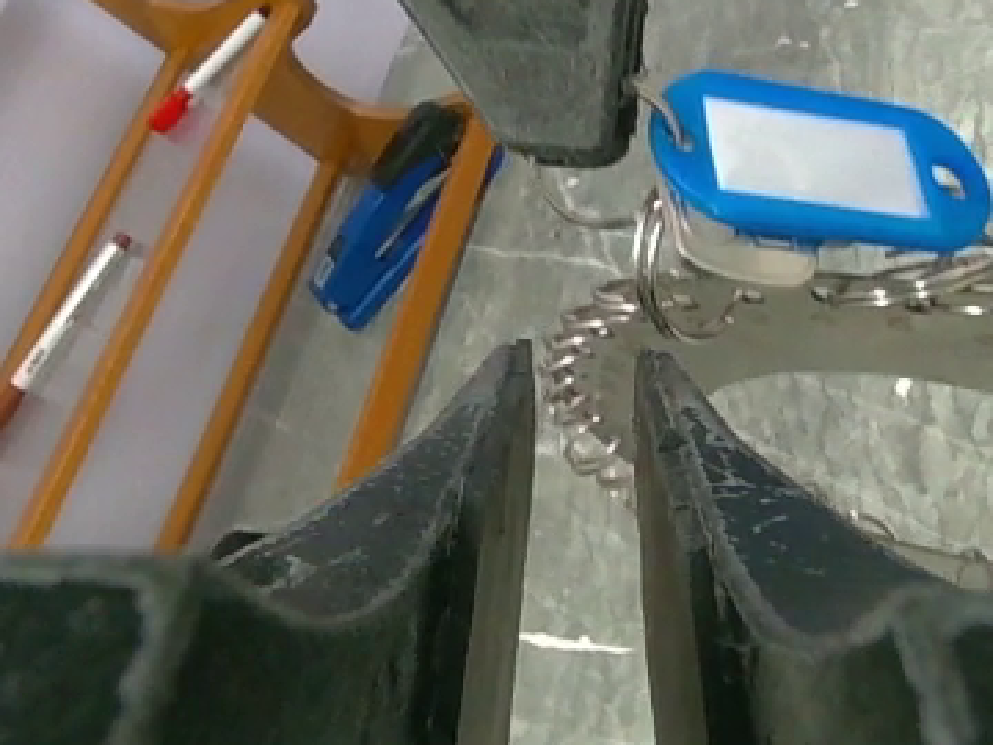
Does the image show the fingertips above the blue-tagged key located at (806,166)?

no

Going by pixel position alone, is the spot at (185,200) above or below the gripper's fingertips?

above

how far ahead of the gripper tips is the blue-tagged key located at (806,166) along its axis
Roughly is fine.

1 cm

